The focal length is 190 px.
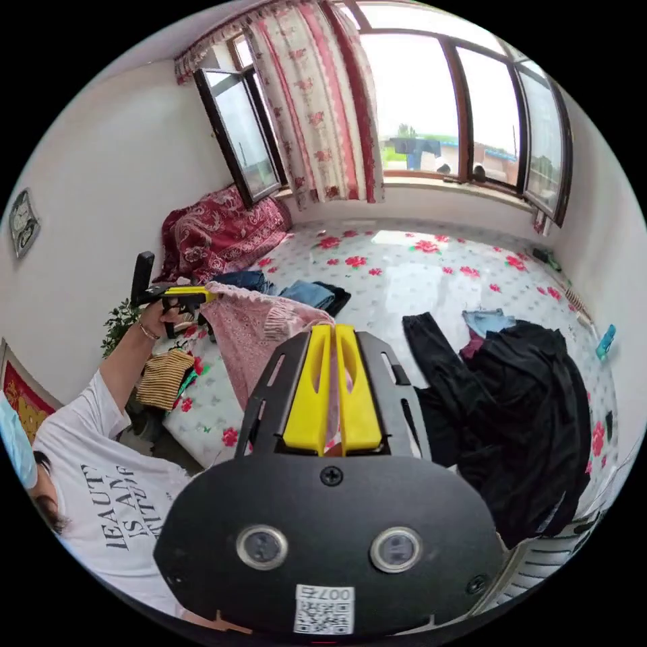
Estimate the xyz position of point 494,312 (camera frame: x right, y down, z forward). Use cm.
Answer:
(89.4, -10.3, 76.0)

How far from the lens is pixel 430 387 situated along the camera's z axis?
634mm

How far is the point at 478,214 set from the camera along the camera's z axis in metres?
1.09

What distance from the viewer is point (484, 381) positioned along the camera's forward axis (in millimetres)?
516

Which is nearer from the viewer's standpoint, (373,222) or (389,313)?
(389,313)

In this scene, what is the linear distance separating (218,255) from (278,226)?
0.75 m

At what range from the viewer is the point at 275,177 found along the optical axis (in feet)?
5.22

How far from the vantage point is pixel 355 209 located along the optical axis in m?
1.54

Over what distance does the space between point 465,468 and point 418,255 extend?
123.6 cm

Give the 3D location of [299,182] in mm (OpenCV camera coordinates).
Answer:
(-229, -1337, 1381)

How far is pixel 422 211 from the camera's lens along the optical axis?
1.32m

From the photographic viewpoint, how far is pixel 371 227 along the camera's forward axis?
59.28 inches

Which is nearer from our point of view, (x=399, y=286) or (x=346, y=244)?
(x=399, y=286)

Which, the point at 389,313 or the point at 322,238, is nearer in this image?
the point at 389,313

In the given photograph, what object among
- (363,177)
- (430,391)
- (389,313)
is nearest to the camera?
(430,391)

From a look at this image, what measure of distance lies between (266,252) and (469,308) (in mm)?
1624

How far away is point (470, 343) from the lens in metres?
0.67

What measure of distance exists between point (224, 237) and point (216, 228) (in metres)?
0.11

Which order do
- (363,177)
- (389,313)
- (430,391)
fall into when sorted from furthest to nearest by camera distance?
(363,177)
(389,313)
(430,391)

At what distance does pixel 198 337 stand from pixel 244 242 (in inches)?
34.85

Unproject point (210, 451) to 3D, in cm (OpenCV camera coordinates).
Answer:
(-48.8, 50.7, 62.6)

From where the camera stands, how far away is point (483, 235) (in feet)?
3.88

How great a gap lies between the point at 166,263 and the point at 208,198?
2.247 ft
